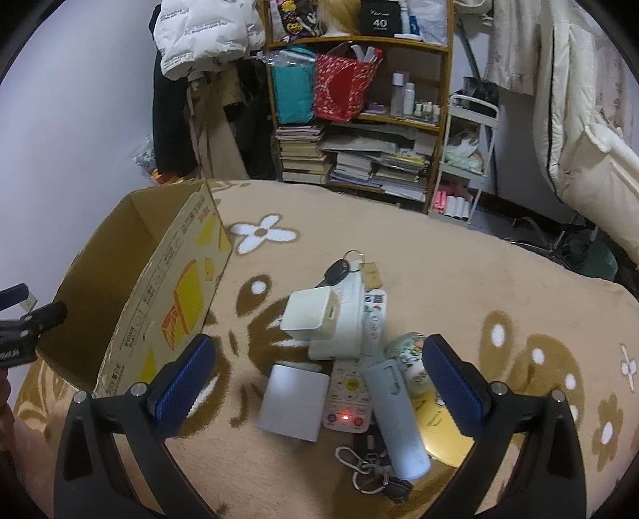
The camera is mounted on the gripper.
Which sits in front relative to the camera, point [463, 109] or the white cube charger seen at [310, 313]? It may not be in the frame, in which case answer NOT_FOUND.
The white cube charger seen at [310, 313]

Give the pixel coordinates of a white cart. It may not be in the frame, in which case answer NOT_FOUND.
[463, 160]

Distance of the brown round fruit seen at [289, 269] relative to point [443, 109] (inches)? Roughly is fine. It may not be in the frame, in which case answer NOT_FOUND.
NOT_FOUND

